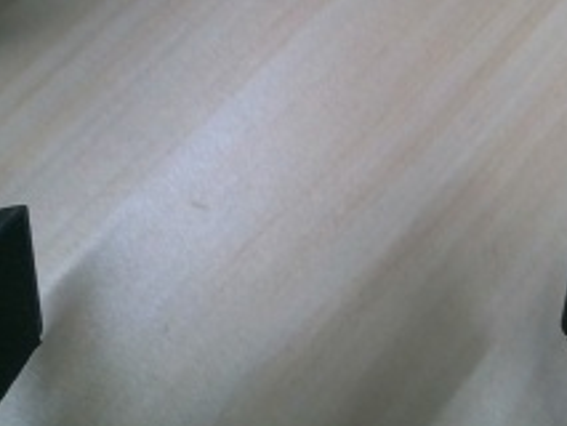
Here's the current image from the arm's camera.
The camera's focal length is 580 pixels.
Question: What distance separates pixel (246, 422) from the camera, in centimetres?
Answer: 15.8 centimetres.

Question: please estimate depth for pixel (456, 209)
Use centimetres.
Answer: 18.3 centimetres.

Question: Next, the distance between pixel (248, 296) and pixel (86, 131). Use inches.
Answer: 2.8 inches.

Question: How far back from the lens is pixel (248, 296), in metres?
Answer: 0.167 metres.

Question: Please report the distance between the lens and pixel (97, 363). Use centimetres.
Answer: 15.6 centimetres.

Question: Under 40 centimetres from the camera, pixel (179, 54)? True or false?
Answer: True.

